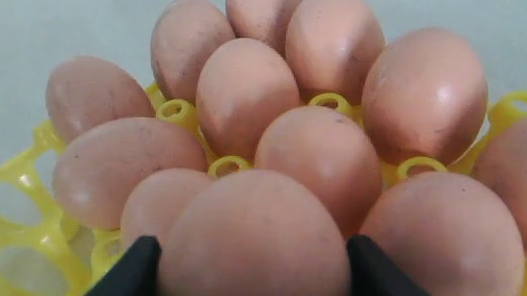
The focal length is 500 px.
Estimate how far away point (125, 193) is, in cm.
17.5
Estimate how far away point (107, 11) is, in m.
0.41
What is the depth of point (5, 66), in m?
0.39
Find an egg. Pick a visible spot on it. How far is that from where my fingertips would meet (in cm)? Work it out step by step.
Where the fingertips would meet: at (254, 272), depth ≈ 12.0 cm
Egg: at (253, 282), depth ≈ 8.9 cm
Ahead = object depth - fingertip depth = 8.9 - 12.0 = -3.1 cm
Right of the fingertips ≈ 0.0 cm
Down from the fingertips ≈ -0.6 cm
Straight-line distance = sqrt(ahead^2 + right^2 + down^2) = sqrt((-3.1)^2 + 0.0^2 + (-0.6)^2) = 3.2 cm
